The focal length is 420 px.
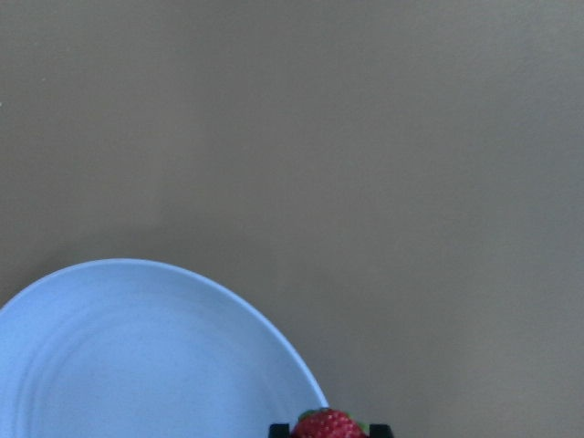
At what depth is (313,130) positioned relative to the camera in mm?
227

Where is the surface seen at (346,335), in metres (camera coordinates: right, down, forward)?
(0.028, 0.062, 0.223)

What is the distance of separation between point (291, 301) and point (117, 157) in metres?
0.13

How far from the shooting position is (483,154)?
0.690 ft

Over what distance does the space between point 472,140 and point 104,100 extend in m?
0.21

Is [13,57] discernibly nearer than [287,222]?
No

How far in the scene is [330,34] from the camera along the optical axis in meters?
0.23

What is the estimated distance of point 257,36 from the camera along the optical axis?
0.763 ft

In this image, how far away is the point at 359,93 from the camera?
22.2cm

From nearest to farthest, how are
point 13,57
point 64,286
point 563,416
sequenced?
1. point 563,416
2. point 64,286
3. point 13,57

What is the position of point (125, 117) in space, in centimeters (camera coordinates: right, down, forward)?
(-9.8, -5.9, 24.8)

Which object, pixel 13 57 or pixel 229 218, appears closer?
pixel 229 218

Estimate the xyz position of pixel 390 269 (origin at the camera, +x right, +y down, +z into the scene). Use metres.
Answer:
(0.050, 0.027, 0.219)

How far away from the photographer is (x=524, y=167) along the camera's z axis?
207mm

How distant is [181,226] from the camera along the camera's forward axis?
9.48 inches

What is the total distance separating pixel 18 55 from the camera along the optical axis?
26.2 centimetres

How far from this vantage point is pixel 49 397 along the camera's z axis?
0.820ft

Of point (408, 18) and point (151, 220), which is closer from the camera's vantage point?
point (408, 18)

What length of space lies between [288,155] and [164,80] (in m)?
0.09

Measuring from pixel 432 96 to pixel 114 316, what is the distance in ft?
0.69

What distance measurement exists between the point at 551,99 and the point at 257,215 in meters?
0.16

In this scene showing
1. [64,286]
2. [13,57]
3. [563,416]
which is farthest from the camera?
[13,57]

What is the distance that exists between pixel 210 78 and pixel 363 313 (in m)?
0.15
